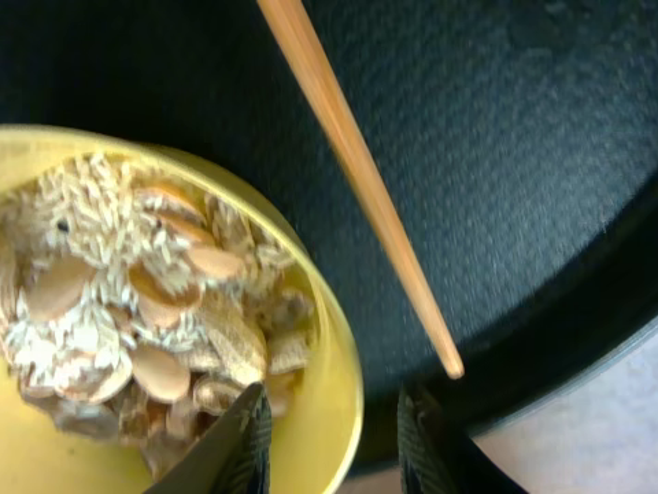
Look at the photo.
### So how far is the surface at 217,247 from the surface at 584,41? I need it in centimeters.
11.1 cm

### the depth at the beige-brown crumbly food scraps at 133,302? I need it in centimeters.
11.8 cm

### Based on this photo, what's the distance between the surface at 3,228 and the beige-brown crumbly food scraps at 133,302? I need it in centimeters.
3.8 cm

